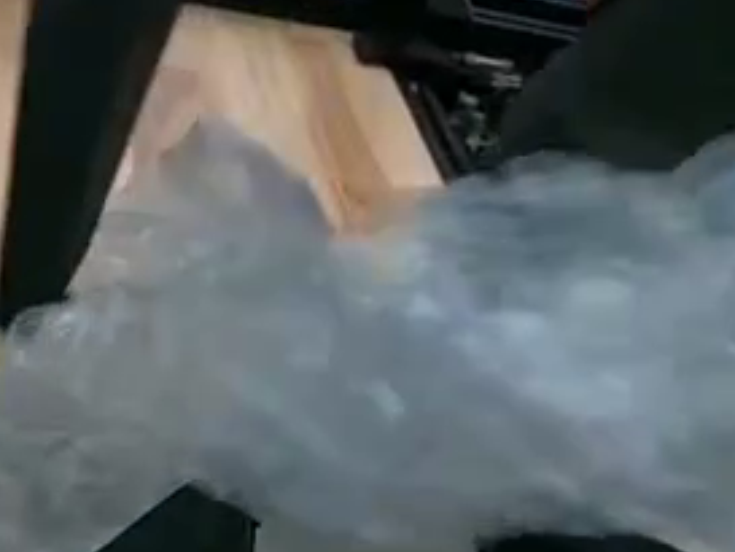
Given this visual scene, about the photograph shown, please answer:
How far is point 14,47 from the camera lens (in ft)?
1.049

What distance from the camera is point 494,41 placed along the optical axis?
0.410 metres

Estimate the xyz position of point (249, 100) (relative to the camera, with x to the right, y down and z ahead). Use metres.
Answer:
(-0.047, -0.068, 0.343)

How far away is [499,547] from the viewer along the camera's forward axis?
94mm

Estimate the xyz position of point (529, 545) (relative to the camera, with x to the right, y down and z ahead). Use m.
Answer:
(0.016, 0.027, 0.088)

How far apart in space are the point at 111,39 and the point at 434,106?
28.2cm

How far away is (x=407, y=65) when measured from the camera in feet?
1.294

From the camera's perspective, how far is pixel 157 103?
1.052 ft

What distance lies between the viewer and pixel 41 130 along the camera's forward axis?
0.347 ft

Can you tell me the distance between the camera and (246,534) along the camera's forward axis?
9.0 cm

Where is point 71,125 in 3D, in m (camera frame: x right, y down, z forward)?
(-0.036, -0.018, 0.106)

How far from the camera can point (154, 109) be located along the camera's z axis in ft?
1.041

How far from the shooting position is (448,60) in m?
0.401
